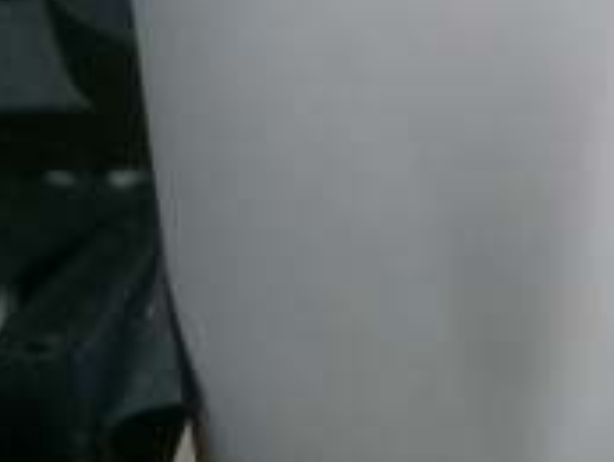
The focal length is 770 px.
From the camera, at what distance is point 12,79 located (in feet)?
3.32

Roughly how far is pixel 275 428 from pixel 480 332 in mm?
20

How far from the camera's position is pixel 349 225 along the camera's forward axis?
0.06 metres

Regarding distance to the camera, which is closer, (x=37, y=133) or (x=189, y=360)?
(x=189, y=360)

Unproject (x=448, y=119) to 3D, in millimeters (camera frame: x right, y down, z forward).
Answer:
(10, -8, 53)

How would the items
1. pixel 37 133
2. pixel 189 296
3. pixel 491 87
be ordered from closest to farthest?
pixel 491 87, pixel 189 296, pixel 37 133

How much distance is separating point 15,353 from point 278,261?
0.02m

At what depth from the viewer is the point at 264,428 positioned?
68 millimetres

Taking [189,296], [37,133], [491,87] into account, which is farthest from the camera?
[37,133]

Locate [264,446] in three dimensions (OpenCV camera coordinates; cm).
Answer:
(-0.3, 1.8, 6.8)

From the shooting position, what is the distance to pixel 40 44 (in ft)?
3.39

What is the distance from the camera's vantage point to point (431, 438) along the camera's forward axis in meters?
0.06

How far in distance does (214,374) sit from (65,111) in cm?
40.6

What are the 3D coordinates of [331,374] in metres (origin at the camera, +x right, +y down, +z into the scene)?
(0.002, 0.011, 0.062)

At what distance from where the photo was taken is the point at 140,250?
87mm

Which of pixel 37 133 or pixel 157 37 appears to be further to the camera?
pixel 37 133

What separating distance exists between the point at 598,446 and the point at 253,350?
0.095 ft

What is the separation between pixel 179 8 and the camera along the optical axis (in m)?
0.06

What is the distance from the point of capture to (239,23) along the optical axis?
57 mm

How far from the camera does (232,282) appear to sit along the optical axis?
0.07 m

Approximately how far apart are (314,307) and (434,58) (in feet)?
0.07
